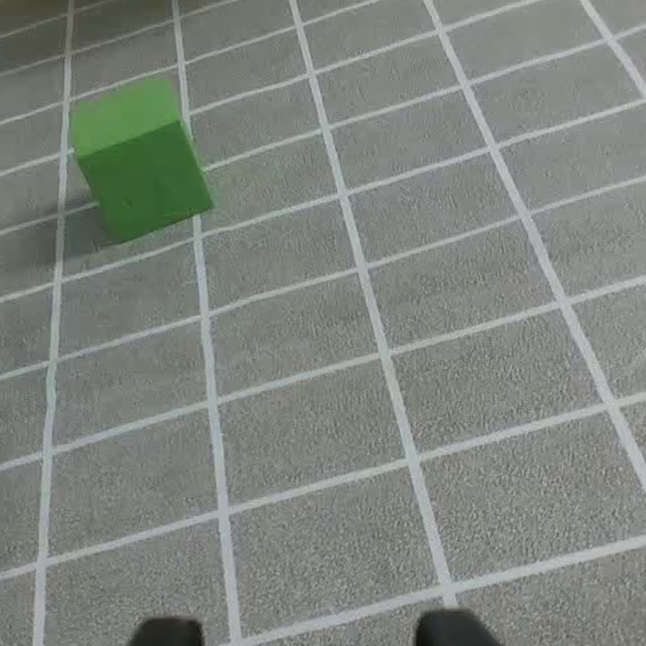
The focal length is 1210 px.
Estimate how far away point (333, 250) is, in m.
0.355
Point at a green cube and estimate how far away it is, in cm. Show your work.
Position in the image: (137, 157)
Edge pixels: (112, 91), (162, 227)
Apparent size = √((162 - 112)² + (227 - 91)²) = 145 px
Real size ≈ 4.7 cm
Distance from the camera = focal length × real size / apparent size = 1210 × 4.7 / 145 = 39.2 cm
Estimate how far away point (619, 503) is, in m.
0.261
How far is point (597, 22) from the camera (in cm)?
40.0
